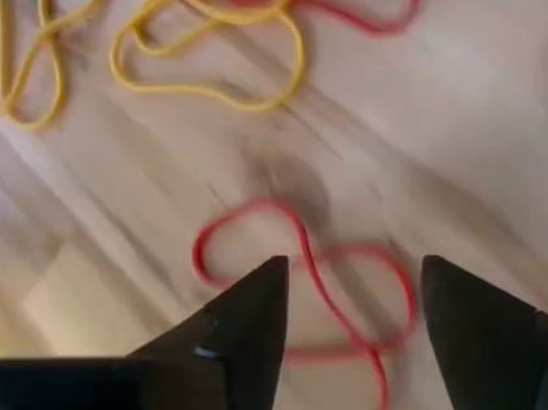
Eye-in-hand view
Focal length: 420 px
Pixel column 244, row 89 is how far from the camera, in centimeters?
Roughly 14.1 cm
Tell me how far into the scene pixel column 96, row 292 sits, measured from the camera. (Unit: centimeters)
Roughly 16.1 cm
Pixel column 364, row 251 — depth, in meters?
Roughly 0.124 m
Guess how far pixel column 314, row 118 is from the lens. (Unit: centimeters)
Roughly 13.1 cm
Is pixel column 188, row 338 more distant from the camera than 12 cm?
No
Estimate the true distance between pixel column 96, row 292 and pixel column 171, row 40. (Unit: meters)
Roughly 0.095 m
